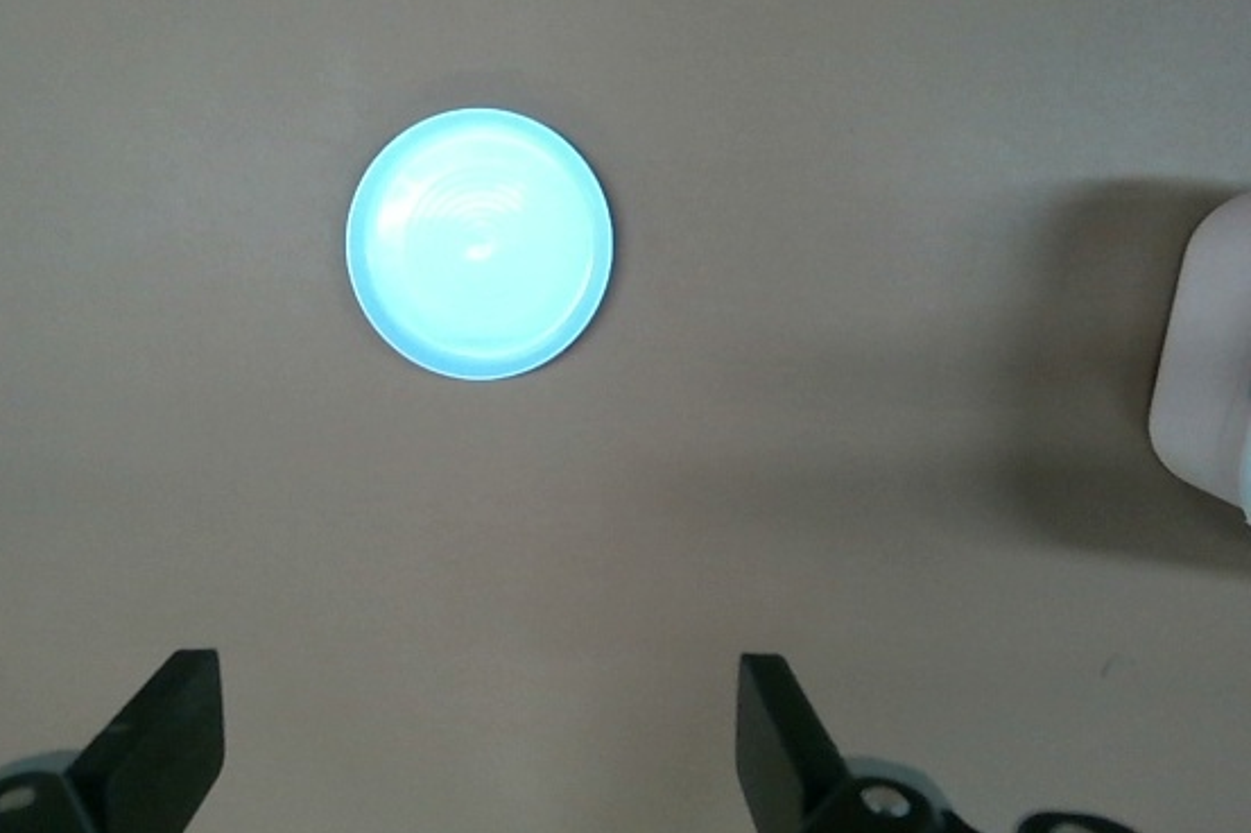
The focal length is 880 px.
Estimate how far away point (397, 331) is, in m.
0.62
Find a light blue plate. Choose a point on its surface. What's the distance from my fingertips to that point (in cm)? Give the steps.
Where the fingertips would meet: pixel (479, 703), depth ≈ 16.4 cm
Light blue plate: pixel (478, 225), depth ≈ 61.3 cm
Ahead = object depth − fingertip depth = 61.3 − 16.4 = 44.9 cm
Right of the fingertips ≈ -2.9 cm
Down from the fingertips ≈ -16.5 cm
Straight-line distance = √(ahead² + right² + down²) = √(44.9² + (-2.9)² + (-16.5)²) = 47.9 cm
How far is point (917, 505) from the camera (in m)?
0.62
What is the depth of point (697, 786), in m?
0.66
